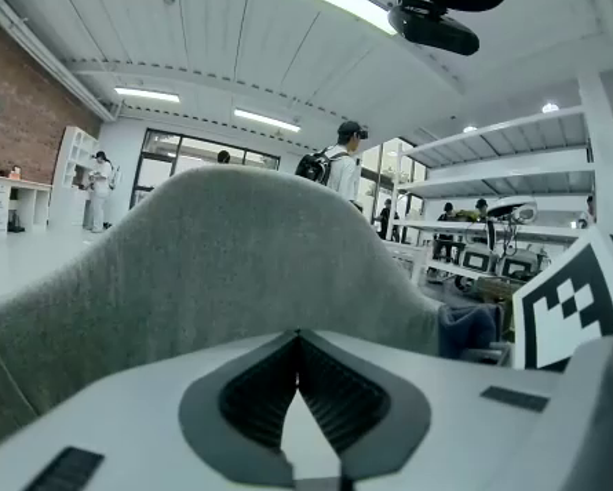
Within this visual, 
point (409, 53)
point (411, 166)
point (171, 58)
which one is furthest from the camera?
point (411, 166)

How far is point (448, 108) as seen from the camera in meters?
2.403

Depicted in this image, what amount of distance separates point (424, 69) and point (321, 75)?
1386mm

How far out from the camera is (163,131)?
11.829 feet

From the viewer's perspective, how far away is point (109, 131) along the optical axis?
313.2 cm

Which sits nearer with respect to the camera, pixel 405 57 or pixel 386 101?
pixel 405 57

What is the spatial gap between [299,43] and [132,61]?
272.0 centimetres

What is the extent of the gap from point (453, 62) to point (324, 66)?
1.617 m

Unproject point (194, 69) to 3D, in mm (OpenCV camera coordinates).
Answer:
(-1717, -2729, 2317)

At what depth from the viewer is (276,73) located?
95.42 inches

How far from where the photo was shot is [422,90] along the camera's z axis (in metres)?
2.218

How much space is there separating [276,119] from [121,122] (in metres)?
3.692

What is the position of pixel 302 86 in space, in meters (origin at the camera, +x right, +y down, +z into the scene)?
(-0.033, -2.442, 2.669)

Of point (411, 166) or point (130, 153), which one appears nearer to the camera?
point (130, 153)

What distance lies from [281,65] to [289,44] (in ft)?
1.386

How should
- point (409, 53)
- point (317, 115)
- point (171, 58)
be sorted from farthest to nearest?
point (317, 115)
point (171, 58)
point (409, 53)

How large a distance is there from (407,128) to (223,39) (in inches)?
128.15

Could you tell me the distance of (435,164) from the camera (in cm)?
237.3

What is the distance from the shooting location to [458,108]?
7.627 ft

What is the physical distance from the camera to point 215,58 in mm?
2100

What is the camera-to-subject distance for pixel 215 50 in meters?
1.938

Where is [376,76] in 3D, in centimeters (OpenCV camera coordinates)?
(97.5, -222.0, 219.6)

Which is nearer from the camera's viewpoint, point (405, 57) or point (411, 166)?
point (405, 57)
